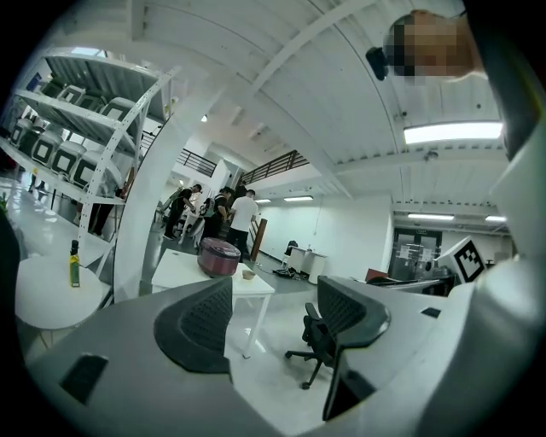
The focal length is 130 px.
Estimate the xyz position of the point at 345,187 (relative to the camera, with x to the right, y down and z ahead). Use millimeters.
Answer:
(1604, -683, 2737)

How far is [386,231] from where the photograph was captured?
2325mm

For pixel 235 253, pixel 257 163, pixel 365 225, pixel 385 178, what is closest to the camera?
pixel 235 253

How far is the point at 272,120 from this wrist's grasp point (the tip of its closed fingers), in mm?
2022

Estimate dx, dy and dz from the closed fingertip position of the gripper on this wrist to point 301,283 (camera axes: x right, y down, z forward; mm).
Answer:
(571, 1472, 2577)

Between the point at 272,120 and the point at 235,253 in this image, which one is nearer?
the point at 235,253

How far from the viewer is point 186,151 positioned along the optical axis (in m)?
5.384

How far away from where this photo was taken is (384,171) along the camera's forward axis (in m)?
1.987

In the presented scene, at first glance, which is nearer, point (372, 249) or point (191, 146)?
point (372, 249)

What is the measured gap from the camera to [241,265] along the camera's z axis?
4.270ft

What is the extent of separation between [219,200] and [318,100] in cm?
231.3

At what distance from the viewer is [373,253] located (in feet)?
7.922

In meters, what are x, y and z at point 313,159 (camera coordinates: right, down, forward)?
(0.671, -1.032, 2.139)

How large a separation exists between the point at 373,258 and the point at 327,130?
2734mm

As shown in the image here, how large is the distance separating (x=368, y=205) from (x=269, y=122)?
2.908 metres

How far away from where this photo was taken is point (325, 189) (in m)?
3.578

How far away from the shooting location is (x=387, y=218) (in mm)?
2384

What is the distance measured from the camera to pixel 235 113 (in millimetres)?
5484

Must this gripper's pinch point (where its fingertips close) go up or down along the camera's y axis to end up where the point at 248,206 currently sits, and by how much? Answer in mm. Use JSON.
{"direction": "up", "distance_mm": 253}

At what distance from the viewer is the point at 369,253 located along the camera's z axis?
2.471m

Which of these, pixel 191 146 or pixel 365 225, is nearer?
pixel 365 225

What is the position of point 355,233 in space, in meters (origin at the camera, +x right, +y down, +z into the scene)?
(1.964, 0.417, 2.876)

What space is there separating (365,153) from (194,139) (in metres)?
7.633

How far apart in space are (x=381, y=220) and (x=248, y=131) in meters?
7.844

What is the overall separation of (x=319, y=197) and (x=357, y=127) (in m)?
2.733

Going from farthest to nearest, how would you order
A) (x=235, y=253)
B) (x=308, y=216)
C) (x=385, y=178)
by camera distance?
(x=308, y=216) → (x=385, y=178) → (x=235, y=253)

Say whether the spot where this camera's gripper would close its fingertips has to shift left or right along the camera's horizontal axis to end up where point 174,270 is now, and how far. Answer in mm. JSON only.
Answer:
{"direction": "left", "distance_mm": 645}
